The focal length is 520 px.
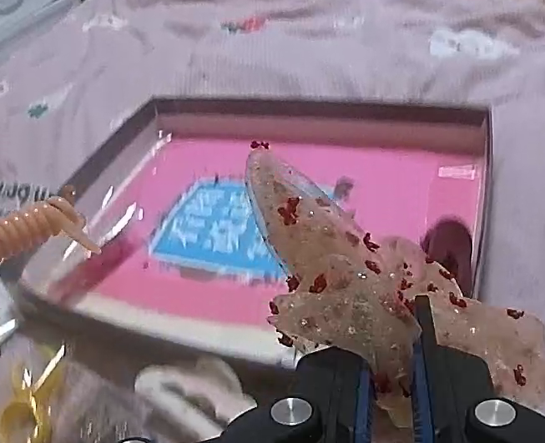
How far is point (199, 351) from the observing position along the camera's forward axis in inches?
9.73

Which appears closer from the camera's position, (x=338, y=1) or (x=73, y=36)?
(x=338, y=1)

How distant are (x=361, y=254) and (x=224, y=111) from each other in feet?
1.04

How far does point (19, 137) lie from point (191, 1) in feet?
1.21

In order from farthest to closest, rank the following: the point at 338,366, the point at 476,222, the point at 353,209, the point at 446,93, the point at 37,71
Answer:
the point at 37,71
the point at 446,93
the point at 353,209
the point at 476,222
the point at 338,366

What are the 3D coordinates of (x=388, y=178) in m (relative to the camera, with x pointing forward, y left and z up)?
(0.362, -0.083, 0.031)

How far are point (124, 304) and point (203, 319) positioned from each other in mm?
60

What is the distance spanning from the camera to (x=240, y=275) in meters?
0.32

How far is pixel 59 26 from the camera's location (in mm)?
816

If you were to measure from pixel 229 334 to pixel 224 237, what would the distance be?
0.08 metres

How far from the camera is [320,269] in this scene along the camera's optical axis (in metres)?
0.14

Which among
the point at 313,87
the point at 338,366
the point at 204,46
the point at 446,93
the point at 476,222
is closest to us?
the point at 338,366

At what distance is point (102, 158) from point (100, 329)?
0.590ft

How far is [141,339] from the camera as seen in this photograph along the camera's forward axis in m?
0.26

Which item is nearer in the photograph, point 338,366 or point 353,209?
point 338,366

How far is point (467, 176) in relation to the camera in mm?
343

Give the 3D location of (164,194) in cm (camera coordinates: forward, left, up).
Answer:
(40.6, 8.8, 2.0)

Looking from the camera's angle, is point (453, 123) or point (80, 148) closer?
point (453, 123)

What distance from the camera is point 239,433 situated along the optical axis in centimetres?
7.8

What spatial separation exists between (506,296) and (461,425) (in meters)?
0.21

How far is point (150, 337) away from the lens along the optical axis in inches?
10.14

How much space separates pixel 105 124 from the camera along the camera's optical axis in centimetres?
51.0

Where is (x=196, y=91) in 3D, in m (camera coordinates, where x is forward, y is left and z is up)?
(0.512, 0.081, 0.131)
